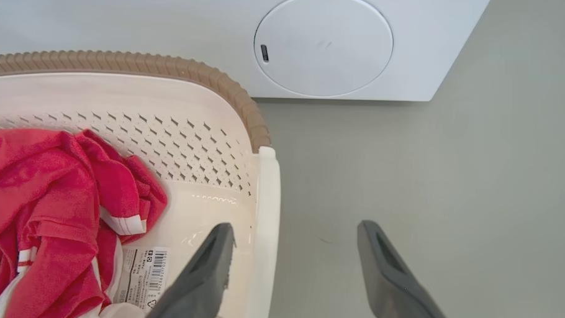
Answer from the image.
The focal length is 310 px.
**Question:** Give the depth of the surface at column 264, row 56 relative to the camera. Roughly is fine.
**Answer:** The surface at column 264, row 56 sits about 30 cm away.

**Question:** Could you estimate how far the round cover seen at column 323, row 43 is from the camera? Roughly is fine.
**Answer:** 29 cm.

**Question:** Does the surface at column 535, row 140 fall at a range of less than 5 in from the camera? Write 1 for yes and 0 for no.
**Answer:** 0

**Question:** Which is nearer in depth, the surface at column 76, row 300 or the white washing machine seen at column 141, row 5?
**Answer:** The nearer one is the surface at column 76, row 300.

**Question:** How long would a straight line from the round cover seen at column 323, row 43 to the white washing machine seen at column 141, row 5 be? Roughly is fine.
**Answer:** Best guess: 15 cm.

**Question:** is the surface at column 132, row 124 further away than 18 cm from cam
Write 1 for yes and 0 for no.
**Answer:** 1

